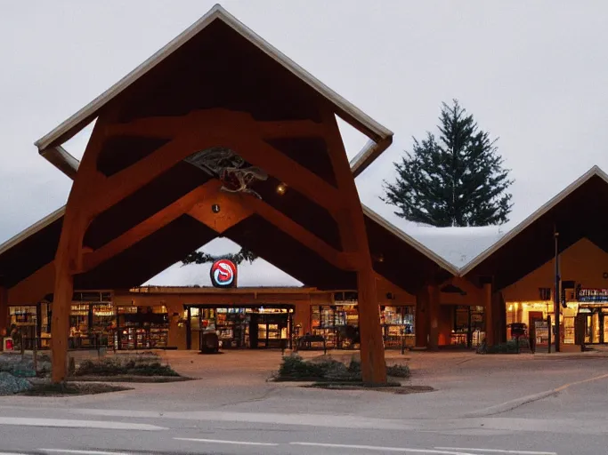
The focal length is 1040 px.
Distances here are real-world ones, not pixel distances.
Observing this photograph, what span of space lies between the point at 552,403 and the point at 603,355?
19102mm

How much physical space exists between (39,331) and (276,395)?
27681mm

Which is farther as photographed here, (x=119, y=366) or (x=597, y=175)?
(x=597, y=175)

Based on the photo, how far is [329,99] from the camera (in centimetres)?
2337

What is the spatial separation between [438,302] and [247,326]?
9.42m

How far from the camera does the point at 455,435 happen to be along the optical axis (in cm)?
1468

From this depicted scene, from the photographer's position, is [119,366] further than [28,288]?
No

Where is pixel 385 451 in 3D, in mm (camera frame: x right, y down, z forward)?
(979, 2687, 12458)

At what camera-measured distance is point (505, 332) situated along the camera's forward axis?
46.0 m

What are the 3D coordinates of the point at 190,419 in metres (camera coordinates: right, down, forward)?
(-1.85, 3.13, 17.00)

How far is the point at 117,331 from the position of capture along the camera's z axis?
47.7m

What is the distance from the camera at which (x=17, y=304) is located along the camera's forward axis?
46.0 m

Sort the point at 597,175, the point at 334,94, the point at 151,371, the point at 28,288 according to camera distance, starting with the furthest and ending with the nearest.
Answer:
the point at 28,288
the point at 597,175
the point at 151,371
the point at 334,94

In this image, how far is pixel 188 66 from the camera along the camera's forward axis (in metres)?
24.8

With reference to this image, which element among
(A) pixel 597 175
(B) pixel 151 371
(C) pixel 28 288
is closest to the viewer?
(B) pixel 151 371

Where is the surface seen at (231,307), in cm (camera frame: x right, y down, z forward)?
(-340, 376, 4878)

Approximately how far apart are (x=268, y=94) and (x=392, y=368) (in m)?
8.24

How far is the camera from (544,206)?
39.7 metres

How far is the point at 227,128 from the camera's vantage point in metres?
24.6

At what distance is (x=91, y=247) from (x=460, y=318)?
18.4m

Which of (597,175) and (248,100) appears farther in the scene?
(597,175)

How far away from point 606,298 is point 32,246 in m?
24.5

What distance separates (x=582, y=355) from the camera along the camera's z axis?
38309mm
